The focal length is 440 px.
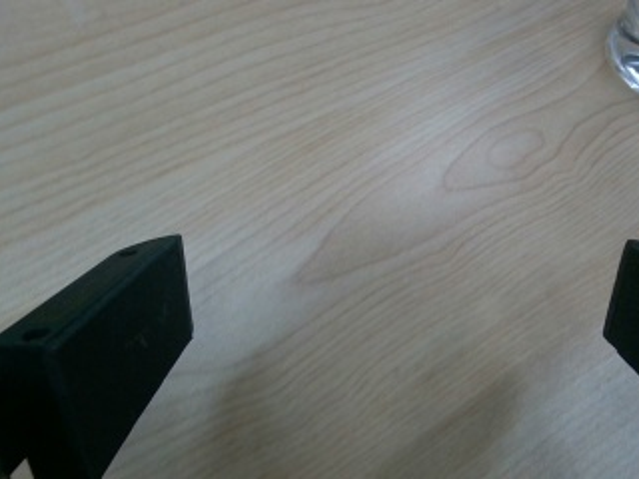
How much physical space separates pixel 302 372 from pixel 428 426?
3.5 cm

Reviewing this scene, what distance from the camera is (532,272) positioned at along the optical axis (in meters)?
0.125

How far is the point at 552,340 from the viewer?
0.115 meters

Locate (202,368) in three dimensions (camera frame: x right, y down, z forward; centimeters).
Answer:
(-3.0, 3.4, 11.6)

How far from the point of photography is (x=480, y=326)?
11.8 centimetres

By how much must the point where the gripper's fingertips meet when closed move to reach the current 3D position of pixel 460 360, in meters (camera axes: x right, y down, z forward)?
(0.018, 0.025, 0.002)

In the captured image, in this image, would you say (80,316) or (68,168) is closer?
(80,316)

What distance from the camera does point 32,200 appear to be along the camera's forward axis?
0.468 feet

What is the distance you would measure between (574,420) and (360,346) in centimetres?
5.8

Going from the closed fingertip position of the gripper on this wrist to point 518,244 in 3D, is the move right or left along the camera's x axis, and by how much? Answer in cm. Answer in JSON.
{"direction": "right", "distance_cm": 4.2}

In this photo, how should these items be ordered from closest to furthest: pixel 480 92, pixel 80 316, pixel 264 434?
pixel 80 316 < pixel 264 434 < pixel 480 92

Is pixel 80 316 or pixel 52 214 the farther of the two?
pixel 52 214

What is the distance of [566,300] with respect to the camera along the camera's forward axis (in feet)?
0.395

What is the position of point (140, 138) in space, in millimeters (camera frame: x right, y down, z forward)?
(-61, -34, 154)

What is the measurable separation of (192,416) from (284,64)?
0.127 m

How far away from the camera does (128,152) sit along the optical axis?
151 millimetres

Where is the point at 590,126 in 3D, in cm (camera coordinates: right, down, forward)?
(10.0, -4.2, 15.1)

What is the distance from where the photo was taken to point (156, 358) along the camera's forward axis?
0.081 metres

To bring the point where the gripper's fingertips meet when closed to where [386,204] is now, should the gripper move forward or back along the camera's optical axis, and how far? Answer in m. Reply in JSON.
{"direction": "forward", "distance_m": 0.026}

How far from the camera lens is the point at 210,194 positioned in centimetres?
14.2

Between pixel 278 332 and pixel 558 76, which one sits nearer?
pixel 278 332

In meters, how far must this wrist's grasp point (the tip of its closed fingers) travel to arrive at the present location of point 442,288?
0.021

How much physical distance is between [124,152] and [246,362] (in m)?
0.084

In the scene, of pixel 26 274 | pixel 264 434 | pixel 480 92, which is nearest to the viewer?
pixel 264 434

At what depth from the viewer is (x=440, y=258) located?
128 mm

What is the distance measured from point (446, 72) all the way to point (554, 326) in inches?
4.07

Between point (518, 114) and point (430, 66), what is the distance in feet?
0.128
